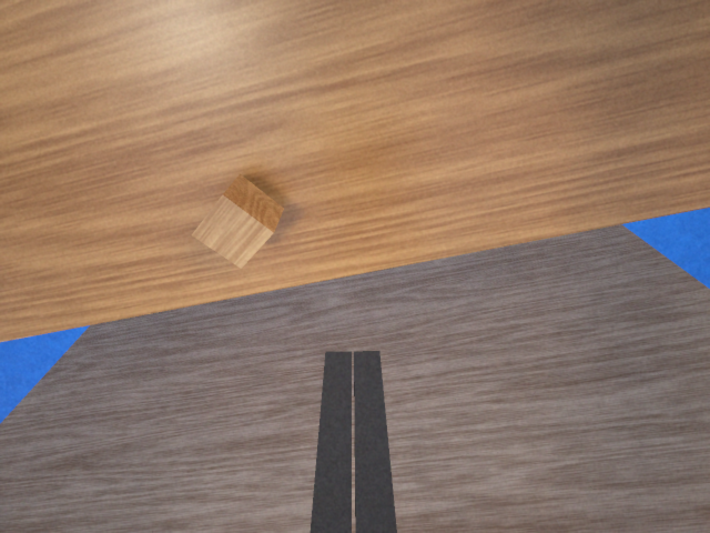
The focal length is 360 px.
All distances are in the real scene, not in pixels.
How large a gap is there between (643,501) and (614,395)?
10.5cm

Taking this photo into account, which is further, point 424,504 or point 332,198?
point 424,504

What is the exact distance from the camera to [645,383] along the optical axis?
1.273 feet

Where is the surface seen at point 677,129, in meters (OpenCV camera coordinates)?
(0.131, -0.055, 0.145)

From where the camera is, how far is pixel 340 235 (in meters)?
0.173

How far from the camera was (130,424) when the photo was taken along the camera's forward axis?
1.677ft

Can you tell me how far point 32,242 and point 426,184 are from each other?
193mm

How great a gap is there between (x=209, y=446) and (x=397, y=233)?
1.382 feet

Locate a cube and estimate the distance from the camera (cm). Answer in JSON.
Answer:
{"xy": [240, 222], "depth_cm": 14.3}

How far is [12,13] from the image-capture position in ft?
0.414

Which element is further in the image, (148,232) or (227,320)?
(227,320)

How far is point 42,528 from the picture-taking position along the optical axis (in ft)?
1.354

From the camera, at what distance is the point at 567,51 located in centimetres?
13.1

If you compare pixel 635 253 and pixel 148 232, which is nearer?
pixel 148 232

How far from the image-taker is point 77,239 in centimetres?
17.6

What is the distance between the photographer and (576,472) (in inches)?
13.17

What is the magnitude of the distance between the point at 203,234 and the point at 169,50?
2.69 inches

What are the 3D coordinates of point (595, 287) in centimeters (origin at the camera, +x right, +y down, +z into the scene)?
(34.9, 3.0, 52.1)
